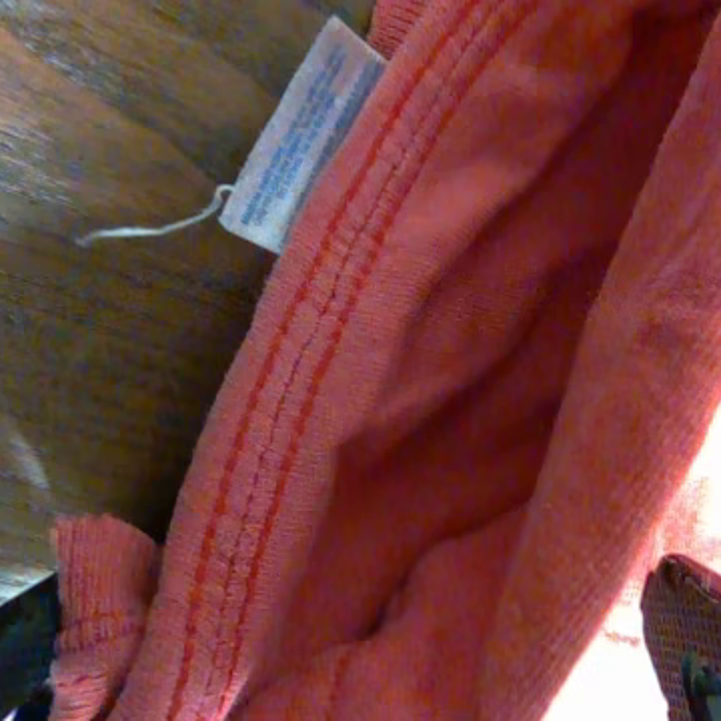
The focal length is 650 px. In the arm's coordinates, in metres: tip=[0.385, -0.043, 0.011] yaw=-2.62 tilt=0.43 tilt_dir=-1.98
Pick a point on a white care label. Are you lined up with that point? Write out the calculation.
White care label: pixel (307, 137)
Going straight down, the gripper lands at: (359, 569)
Error right in the image ≈ -0.005 m
Error up in the image ≈ 0.065 m
Image right, in the arm's axes = (cos(yaw), sin(yaw)) = (cos(-2.62), sin(-2.62)) = (-0.867, -0.498)
Image up, in the arm's axes = (-sin(yaw), cos(yaw)) = (0.498, -0.867)
Move = error right × image right + error up × image up = -0.005 × (-0.867, -0.498) + 0.065 × (0.498, -0.867) = (0.037, -0.054) m
Target = tip + move = (0.385, -0.043) + (0.037, -0.054) = (0.422, -0.097) m
Distance to move = √(0.037² + (-0.054)²) = 0.065 m
Lined up (within 0.02 m)? 0.065 ≥ 0.02, so no
